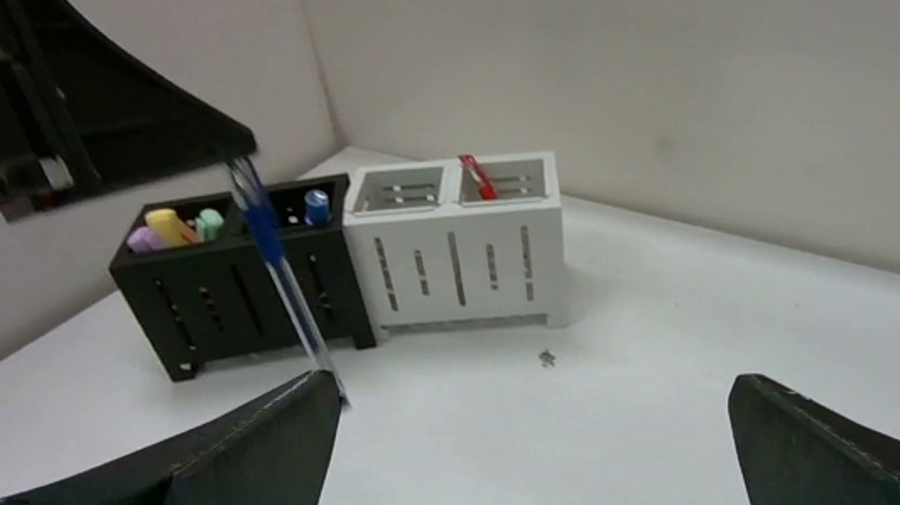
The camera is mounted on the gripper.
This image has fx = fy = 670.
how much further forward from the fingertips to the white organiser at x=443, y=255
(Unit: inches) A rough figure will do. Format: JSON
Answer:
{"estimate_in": 12}
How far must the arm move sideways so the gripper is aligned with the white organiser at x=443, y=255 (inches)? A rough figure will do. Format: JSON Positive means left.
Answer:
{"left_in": 3}
